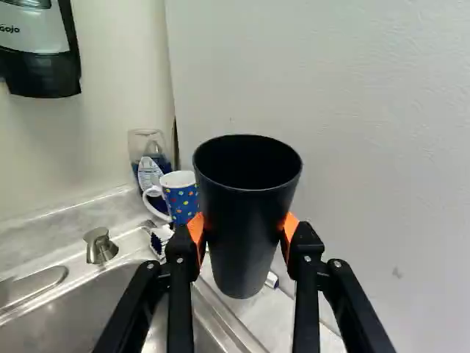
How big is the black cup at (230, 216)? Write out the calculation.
True span ≈ 14.2 cm
Edge pixels: (213, 271), (256, 135)
Span in pixels = √((256 - 213)² + (271 - 135)²) = 143 px
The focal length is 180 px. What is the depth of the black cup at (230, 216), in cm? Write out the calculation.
Distance from the camera = focal length · true span / span in pixels = 180 · 14.2 / 143 = 17.9 cm
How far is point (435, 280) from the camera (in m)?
0.174
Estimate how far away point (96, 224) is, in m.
0.415
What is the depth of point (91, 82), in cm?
34.1
